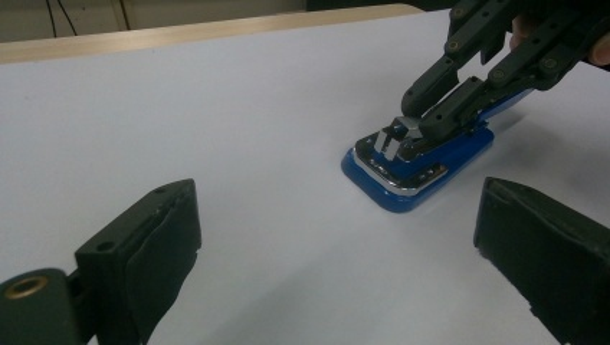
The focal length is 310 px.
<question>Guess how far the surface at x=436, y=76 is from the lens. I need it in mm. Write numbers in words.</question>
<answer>one hundred eighty-five millimetres</answer>
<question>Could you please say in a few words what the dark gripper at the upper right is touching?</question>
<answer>A blue stapler with metal parts</answer>
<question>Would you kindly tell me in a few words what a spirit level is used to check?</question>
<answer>Whether a surface is level</answer>
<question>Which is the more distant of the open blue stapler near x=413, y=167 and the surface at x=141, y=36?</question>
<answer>the surface at x=141, y=36</answer>
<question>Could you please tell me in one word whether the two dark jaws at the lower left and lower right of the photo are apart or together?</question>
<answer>Apart</answer>
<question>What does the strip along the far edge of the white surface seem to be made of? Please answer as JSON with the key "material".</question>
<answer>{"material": "wood"}</answer>
